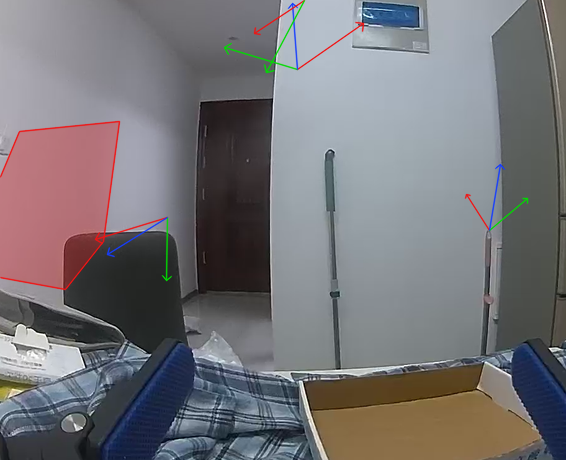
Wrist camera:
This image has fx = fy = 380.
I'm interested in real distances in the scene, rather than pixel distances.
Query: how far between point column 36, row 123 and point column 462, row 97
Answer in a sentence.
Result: They're about 2.06 m apart.
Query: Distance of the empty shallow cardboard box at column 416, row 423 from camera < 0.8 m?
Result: Yes.
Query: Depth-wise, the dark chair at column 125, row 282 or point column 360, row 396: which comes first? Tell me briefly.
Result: Point column 360, row 396, I think.
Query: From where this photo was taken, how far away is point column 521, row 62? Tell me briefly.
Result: 1.10 m or so.
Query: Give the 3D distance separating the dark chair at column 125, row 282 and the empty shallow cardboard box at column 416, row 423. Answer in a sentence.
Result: I'd say 0.88 m.
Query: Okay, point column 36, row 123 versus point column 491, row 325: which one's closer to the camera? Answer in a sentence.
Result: It's point column 491, row 325.
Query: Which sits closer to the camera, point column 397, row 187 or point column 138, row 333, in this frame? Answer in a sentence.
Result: Point column 138, row 333 is in front.
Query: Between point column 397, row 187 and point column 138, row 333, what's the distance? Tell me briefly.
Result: Approximately 1.07 m.
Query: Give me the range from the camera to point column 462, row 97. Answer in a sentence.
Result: It's 1.39 m away.
